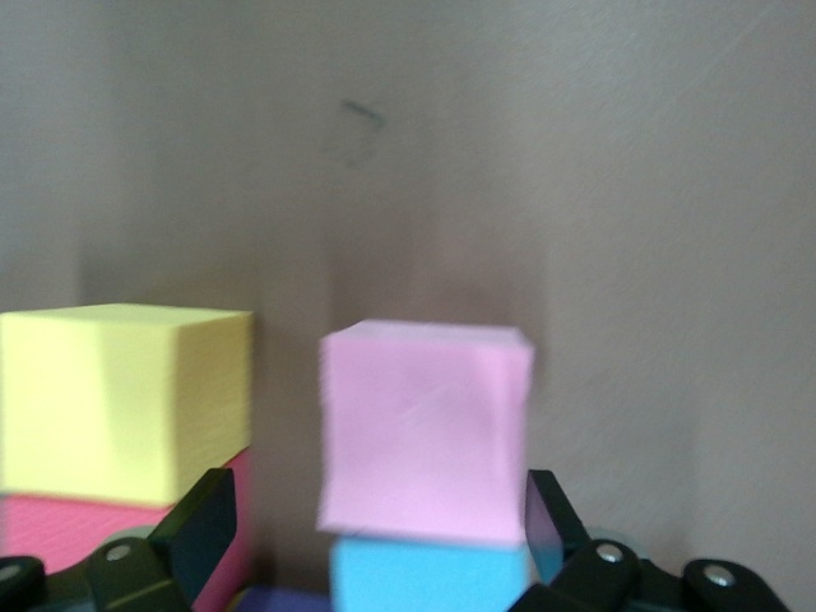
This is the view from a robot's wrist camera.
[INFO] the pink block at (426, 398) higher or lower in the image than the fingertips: Higher.
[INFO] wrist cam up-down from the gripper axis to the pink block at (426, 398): 0.037 m up.
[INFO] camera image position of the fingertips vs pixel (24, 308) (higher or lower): Lower.
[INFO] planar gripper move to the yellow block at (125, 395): 0.082 m left / 0.036 m up.
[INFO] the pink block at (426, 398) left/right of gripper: Right.
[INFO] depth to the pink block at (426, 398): 0.148 m.
